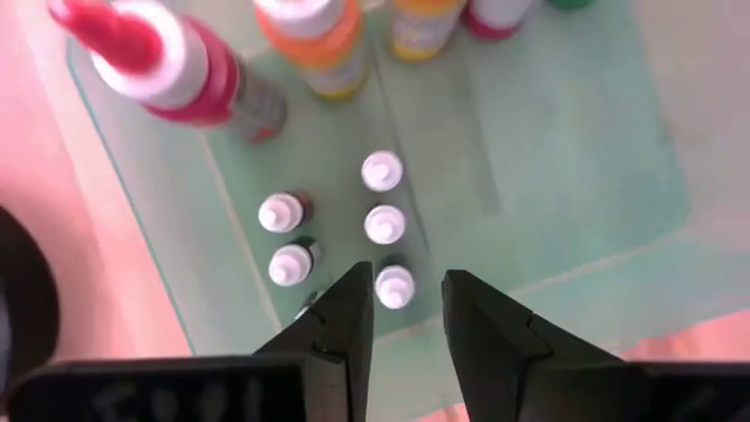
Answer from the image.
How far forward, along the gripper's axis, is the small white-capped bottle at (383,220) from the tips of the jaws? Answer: 0.06 m
